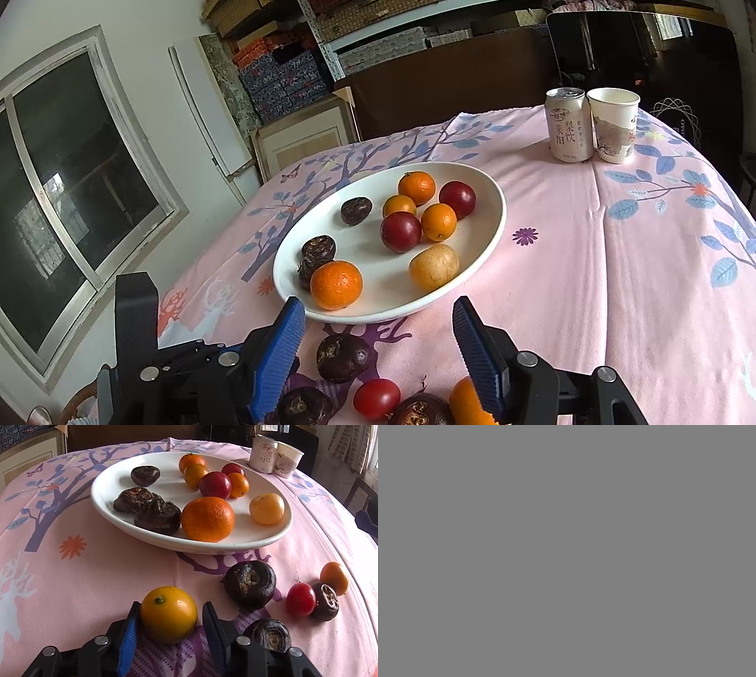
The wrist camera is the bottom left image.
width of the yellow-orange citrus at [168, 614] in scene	0.036 metres
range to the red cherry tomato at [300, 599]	0.117 metres
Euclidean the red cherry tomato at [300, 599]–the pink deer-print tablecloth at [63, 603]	0.196 metres
